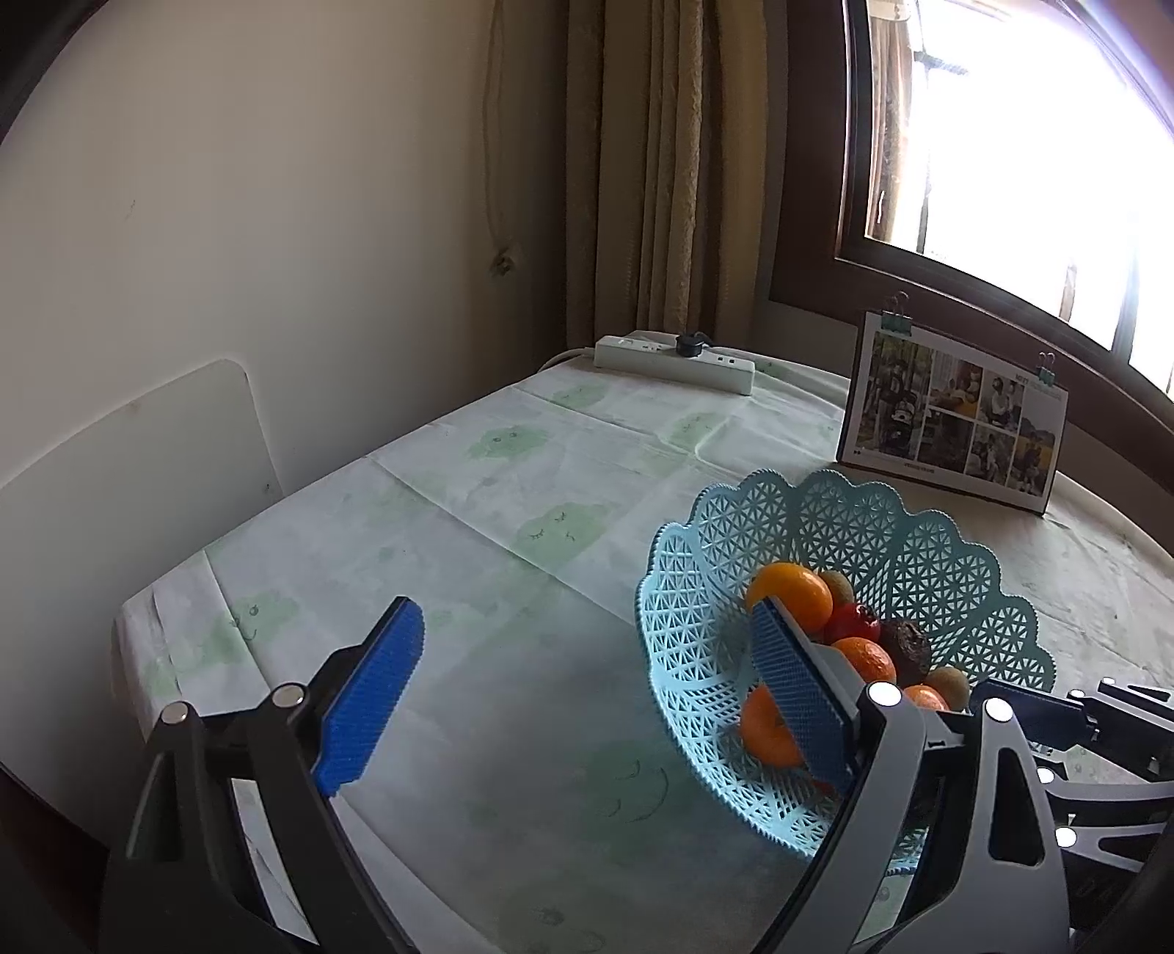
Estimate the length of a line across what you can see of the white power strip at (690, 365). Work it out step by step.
Physical size ~ 18.5 cm
Opposite edges: (595, 347), (753, 377)
Size in the image = sqrt((753 - 595)**2 + (377 - 347)**2) = 161 px
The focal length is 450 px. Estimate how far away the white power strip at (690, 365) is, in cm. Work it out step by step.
Depth = focal length * physical size / size in the image = 450 * 18.5 / 161 = 51.7 cm
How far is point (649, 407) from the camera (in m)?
0.429
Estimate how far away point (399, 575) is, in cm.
23.5
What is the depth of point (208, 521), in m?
0.446
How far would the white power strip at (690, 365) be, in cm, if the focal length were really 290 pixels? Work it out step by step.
Depth = focal length * physical size / size in the image = 290 * 18.5 / 161 = 33.3 cm
